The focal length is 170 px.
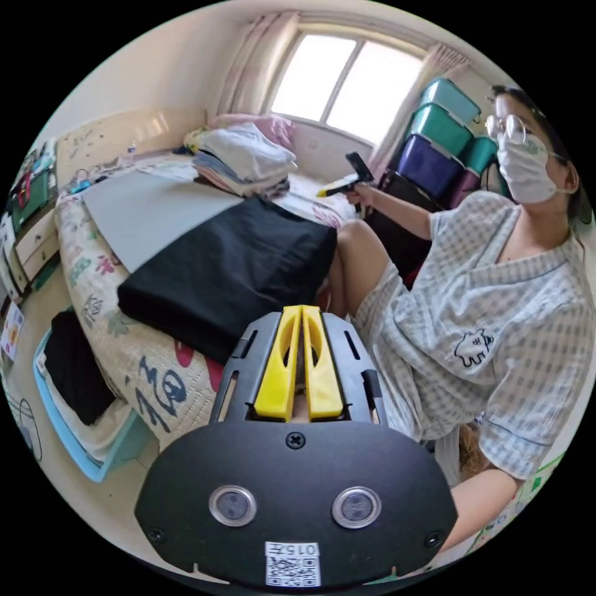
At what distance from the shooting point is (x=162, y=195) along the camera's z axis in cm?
50.5

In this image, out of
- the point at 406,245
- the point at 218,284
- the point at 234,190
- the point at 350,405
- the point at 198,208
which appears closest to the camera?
the point at 350,405

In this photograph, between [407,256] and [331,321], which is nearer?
[331,321]

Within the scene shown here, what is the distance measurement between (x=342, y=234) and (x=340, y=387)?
22.45 inches

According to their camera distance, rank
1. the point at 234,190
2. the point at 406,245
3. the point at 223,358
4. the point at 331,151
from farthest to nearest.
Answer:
the point at 331,151
the point at 406,245
the point at 234,190
the point at 223,358

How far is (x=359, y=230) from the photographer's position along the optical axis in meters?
0.542

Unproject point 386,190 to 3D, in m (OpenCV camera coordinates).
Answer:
(0.604, -0.783, 0.974)

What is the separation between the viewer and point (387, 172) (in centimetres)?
93.0

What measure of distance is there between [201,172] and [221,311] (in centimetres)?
81.9

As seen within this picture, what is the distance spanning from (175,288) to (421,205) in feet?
4.529

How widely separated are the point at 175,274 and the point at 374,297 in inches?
19.16

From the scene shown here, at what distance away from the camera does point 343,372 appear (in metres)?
0.074

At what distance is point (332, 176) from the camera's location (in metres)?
1.552

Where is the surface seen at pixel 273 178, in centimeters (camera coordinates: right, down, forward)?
(-12.3, -58.4, 68.7)

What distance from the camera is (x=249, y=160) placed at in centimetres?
58.1

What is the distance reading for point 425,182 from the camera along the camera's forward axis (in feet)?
2.799

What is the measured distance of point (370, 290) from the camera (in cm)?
49.1

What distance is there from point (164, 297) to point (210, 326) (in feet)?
0.334

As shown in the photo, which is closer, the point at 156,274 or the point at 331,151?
the point at 156,274

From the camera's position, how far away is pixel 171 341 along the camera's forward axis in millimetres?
223

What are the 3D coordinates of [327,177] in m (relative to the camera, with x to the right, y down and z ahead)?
(0.300, -1.353, 1.579)

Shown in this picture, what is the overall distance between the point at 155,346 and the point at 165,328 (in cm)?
3.3
